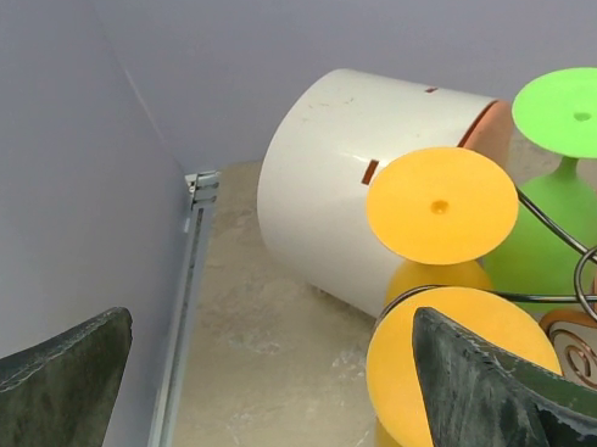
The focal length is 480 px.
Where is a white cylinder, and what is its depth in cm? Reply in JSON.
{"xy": [357, 119], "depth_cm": 42.3}
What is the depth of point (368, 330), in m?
0.573
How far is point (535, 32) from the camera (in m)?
0.602
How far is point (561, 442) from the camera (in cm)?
6.8
